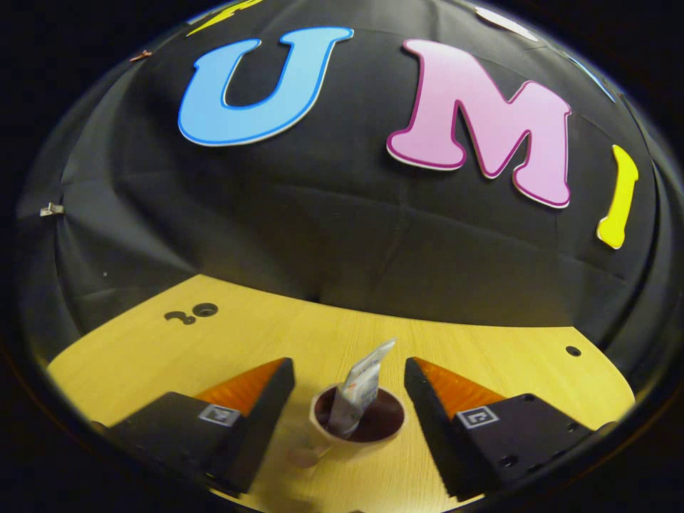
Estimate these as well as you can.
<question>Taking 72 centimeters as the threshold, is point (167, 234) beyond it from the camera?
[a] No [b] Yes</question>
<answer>a</answer>
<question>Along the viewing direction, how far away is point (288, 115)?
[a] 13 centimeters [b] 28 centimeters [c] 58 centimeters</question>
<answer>b</answer>
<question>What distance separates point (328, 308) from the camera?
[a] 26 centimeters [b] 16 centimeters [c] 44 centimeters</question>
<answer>c</answer>
